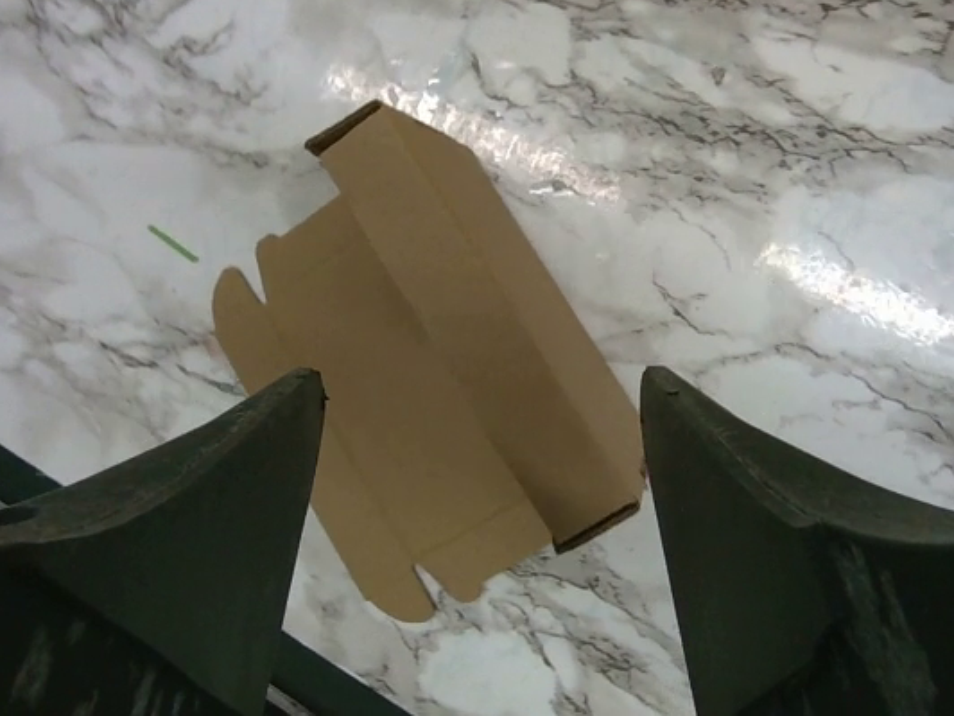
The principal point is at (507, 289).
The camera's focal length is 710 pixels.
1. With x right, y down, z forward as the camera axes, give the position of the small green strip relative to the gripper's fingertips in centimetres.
(-14.7, -4.5, 15.5)
